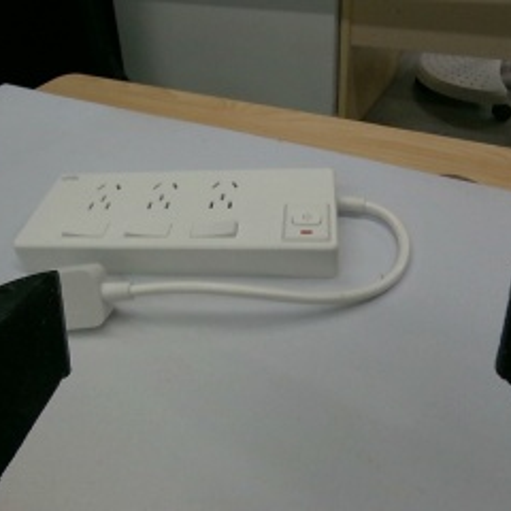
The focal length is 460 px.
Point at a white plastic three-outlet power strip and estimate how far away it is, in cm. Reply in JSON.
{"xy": [205, 222], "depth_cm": 30.1}
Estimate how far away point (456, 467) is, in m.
0.196
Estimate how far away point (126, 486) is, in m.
0.205
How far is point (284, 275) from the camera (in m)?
0.289
